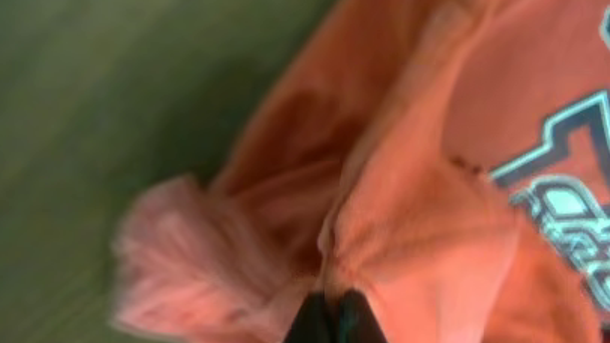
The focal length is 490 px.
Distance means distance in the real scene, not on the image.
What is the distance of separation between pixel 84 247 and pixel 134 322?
62 millimetres

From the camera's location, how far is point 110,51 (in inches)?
10.23

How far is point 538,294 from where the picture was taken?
21.1 cm

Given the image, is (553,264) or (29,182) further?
(29,182)

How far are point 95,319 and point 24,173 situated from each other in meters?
0.095

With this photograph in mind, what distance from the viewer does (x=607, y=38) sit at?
0.607 feet

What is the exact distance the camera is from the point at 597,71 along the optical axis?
7.42 inches

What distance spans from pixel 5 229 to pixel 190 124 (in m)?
0.145

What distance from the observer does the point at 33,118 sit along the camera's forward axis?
0.284 m

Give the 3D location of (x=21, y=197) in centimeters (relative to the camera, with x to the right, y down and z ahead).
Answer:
(-16.6, 1.5, 30.0)

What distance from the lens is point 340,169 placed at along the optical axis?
229 mm

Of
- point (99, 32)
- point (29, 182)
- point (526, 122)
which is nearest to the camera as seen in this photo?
point (526, 122)

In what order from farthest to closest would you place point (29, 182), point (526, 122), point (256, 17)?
point (29, 182) > point (256, 17) > point (526, 122)

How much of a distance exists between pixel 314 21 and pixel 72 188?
0.169 m

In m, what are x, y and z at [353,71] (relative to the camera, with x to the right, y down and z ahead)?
(0.023, -0.046, 0.223)

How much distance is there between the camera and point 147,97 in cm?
25.9

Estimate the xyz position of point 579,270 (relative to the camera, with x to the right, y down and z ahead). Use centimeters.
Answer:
(12.0, 4.3, 20.7)

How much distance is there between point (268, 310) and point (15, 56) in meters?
0.198

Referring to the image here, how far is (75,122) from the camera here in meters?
0.276

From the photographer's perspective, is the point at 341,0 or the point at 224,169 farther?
the point at 224,169

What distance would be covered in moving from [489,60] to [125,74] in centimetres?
18.2

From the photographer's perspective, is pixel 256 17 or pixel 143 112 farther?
pixel 143 112

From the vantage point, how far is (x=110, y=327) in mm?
301
